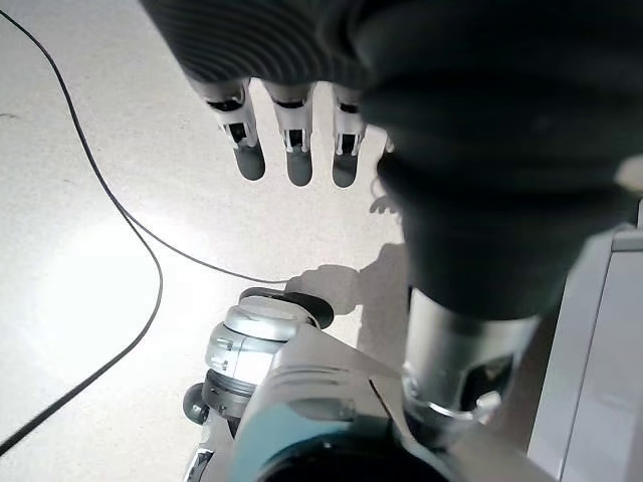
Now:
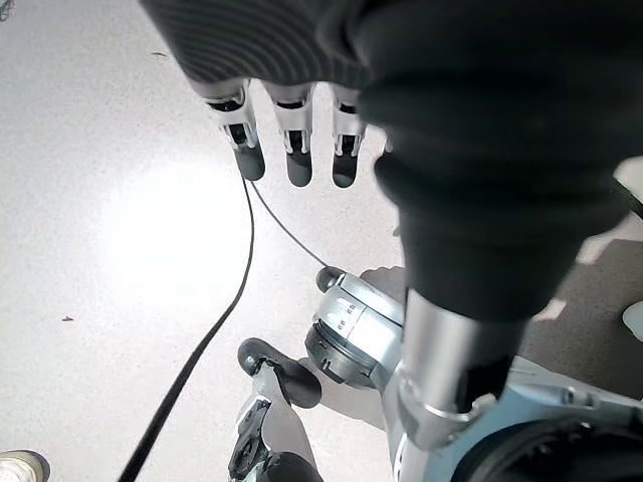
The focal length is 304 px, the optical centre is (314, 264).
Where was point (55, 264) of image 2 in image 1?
out of view
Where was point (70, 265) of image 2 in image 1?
out of view
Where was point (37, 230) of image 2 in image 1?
out of view
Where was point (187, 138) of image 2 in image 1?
[54, 209]
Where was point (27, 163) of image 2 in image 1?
out of view
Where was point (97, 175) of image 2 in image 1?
out of view
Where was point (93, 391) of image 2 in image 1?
out of view
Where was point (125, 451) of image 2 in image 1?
out of view
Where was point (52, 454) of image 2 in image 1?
out of view
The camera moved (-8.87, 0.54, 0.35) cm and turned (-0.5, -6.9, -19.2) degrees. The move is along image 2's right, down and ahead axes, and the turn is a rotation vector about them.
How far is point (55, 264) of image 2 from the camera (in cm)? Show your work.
In image 1: out of view, so can't triangulate
Estimated depth: about 58.1 cm
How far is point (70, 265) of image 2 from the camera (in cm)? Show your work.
In image 1: out of view, so can't triangulate
Estimated depth: about 58.2 cm
